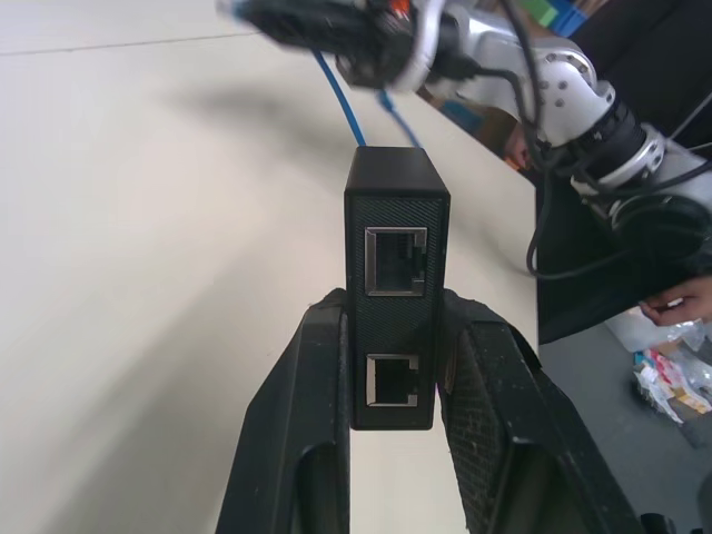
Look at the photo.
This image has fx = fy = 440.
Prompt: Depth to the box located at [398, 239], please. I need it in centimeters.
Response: 8.3 cm.

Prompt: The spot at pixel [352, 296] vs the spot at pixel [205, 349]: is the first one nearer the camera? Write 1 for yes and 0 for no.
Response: 1

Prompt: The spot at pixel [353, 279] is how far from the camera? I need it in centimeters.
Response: 8.6 cm.

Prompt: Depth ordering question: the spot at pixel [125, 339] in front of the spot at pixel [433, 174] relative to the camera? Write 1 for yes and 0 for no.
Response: 0

